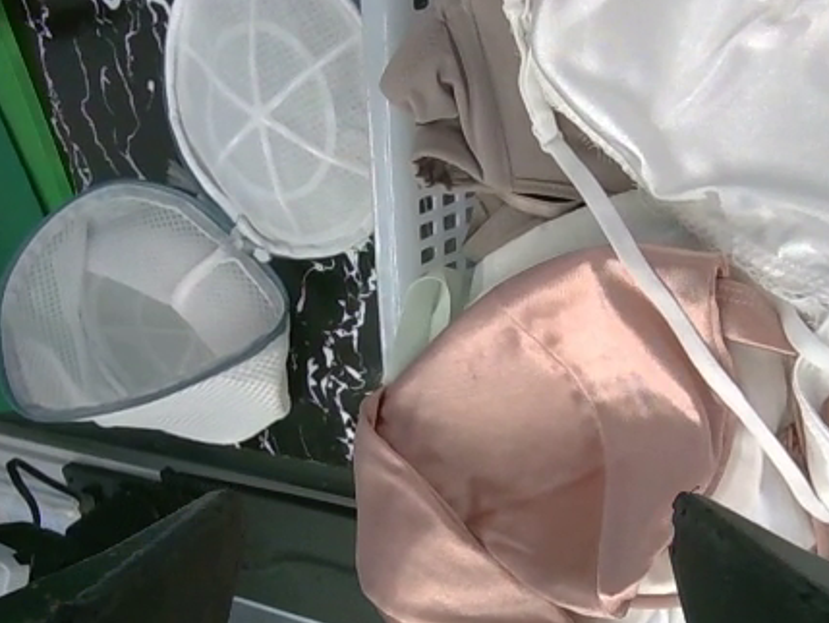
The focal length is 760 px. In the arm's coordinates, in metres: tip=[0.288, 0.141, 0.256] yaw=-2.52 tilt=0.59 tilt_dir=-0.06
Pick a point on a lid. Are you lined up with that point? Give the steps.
Lid: at (265, 78)
Going straight down, the gripper lands at: (623, 309)
Error right in the image ~ -0.228 m
Error up in the image ~ 0.049 m
Image right, in the arm's axes = (cos(yaw), sin(yaw)) = (cos(-2.52), sin(-2.52)) = (-0.813, -0.582)
Image up, in the arm's axes = (-sin(yaw), cos(yaw)) = (0.582, -0.813)
Move = error right * image right + error up * image up = -0.228 * (-0.813, -0.582) + 0.049 * (0.582, -0.813) = (0.214, 0.093) m
Target = tip + move = (0.288, 0.141) + (0.214, 0.093) = (0.502, 0.234) m
Distance to move = sqrt(0.214**2 + 0.093**2) = 0.233 m
Lined up (within 0.02 m)? 0.233 >= 0.02, so no
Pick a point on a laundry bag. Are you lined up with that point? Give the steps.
Laundry bag: at (140, 302)
Going straight down, the gripper lands at: (623, 309)
Error right in the image ~ -0.345 m
Error up in the image ~ -0.091 m
Image right, in the arm's axes = (cos(yaw), sin(yaw)) = (cos(-2.52), sin(-2.52)) = (-0.813, -0.582)
Image up, in the arm's axes = (-sin(yaw), cos(yaw)) = (0.582, -0.813)
Move = error right * image right + error up * image up = -0.345 * (-0.813, -0.582) + (-0.091) * (0.582, -0.813) = (0.228, 0.275) m
Target = tip + move = (0.288, 0.141) + (0.228, 0.275) = (0.516, 0.416) m
Distance to move = sqrt(0.228**2 + 0.275**2) = 0.357 m
Lined up (within 0.02 m)? 0.357 >= 0.02, so no
